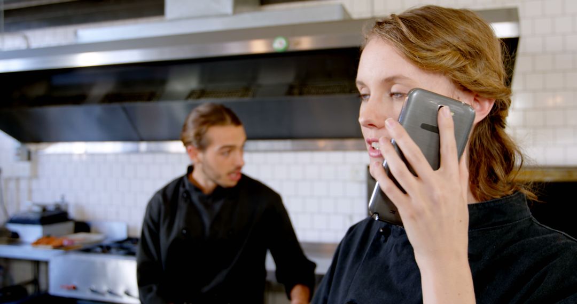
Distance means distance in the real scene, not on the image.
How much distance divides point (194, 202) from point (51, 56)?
1937 mm

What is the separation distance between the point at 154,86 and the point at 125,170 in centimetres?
103

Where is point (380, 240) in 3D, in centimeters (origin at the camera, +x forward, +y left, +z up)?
(106, -24, -23)

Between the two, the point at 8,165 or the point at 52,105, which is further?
the point at 8,165

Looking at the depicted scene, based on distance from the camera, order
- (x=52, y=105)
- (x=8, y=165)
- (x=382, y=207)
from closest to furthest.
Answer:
(x=382, y=207) → (x=52, y=105) → (x=8, y=165)

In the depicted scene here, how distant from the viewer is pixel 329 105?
296cm

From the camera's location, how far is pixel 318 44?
8.39 ft

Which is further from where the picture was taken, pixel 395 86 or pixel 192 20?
pixel 192 20

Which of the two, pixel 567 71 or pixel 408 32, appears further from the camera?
pixel 567 71

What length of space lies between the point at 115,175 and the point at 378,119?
377 centimetres

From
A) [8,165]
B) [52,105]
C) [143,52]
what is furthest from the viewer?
[8,165]

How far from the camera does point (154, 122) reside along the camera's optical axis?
3.54m

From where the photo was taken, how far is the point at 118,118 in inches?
140

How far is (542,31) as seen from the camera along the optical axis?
304cm

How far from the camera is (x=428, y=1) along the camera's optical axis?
327 centimetres

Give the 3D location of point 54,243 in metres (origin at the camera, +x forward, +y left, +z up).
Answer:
(3.47, 1.97, -0.77)

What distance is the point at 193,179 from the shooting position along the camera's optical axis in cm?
224

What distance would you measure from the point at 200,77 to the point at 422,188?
9.66ft

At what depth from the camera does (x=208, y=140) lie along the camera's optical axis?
2064 mm

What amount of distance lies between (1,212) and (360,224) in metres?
4.72

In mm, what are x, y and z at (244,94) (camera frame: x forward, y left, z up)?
(3127, 335, 437)

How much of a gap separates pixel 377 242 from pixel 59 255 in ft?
10.2

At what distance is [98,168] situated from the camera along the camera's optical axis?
4121mm
